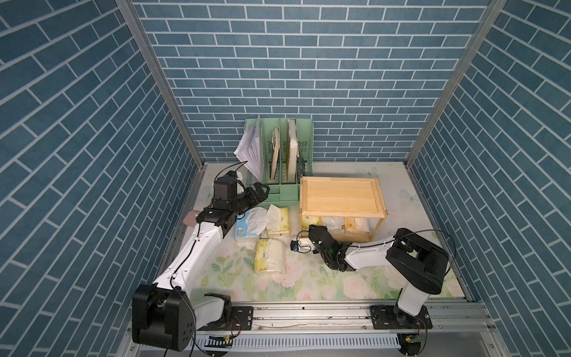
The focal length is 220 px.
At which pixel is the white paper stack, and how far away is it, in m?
(249, 150), 0.923 m
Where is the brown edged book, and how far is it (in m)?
(276, 150), 1.011 m
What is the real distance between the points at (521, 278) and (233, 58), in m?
1.208
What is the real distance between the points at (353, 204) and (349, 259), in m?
0.235
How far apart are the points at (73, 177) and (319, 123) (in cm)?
89.4
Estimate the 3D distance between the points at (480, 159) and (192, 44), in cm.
114.0
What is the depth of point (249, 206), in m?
0.736
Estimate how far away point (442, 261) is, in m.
0.489
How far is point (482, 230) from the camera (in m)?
0.783
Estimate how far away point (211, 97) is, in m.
0.975
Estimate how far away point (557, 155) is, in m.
0.562
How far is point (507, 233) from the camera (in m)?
0.694
